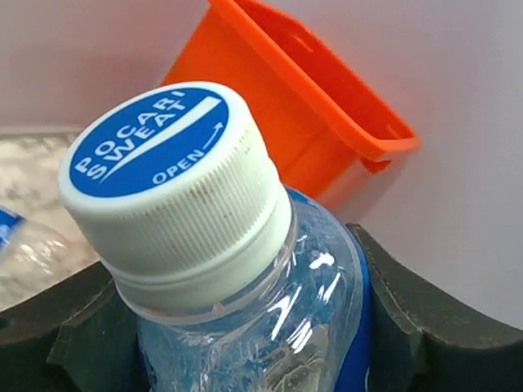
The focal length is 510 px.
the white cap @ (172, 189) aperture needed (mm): 31
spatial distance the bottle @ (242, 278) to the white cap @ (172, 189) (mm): 21
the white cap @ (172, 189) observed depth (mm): 72
